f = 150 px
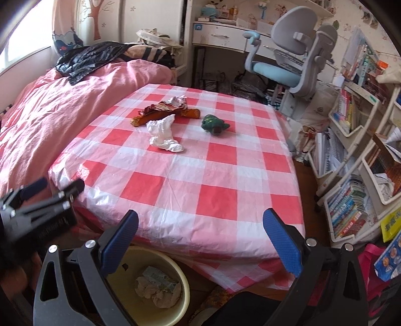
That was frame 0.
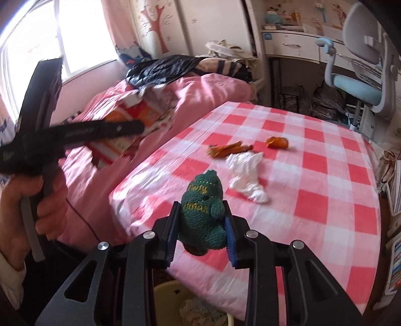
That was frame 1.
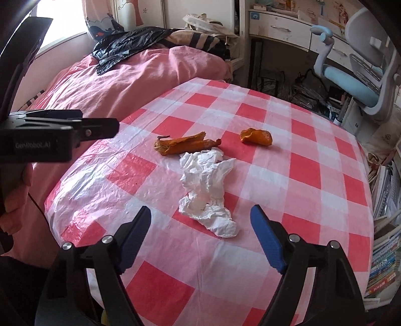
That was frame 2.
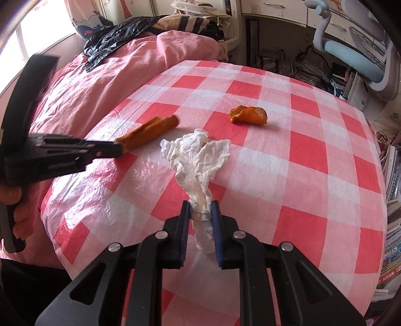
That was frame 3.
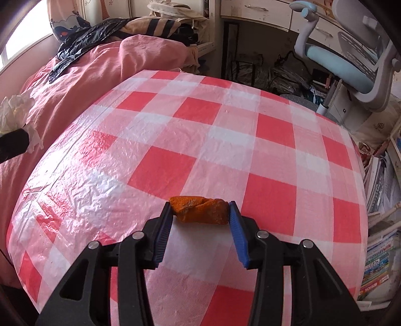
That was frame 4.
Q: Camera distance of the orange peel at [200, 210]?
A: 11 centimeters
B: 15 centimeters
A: A
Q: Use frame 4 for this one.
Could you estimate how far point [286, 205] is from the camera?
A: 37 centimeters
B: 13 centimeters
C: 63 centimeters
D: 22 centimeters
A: B
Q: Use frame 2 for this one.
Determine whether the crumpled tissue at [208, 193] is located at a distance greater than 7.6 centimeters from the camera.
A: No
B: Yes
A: B
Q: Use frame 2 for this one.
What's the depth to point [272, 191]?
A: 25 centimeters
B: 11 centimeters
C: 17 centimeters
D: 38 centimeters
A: C
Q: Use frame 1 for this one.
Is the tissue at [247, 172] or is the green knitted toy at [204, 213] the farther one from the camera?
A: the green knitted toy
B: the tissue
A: B
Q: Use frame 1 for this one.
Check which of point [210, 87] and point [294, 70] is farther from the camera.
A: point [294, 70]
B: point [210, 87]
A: A
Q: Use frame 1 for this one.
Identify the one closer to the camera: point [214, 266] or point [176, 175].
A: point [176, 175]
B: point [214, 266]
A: B
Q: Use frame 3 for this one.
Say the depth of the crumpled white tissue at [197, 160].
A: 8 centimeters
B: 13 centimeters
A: B
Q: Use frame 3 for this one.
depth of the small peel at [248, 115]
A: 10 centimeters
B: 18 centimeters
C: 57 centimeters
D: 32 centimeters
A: B
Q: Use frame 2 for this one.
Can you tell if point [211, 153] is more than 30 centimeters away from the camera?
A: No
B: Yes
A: A
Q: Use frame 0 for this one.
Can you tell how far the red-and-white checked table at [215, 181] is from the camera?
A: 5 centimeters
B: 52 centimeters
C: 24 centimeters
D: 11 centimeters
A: C
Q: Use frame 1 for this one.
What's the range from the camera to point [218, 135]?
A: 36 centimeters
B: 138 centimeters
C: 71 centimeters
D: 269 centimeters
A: A
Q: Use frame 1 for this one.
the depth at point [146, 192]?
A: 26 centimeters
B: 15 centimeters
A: A
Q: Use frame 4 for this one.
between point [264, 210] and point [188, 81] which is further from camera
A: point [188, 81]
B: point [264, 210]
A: A
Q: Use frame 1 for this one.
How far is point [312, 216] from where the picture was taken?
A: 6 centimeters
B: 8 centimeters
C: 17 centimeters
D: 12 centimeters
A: C
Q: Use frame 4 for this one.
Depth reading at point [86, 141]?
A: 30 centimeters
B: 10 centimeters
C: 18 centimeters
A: C
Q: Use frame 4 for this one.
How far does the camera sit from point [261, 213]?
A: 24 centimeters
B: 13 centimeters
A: B
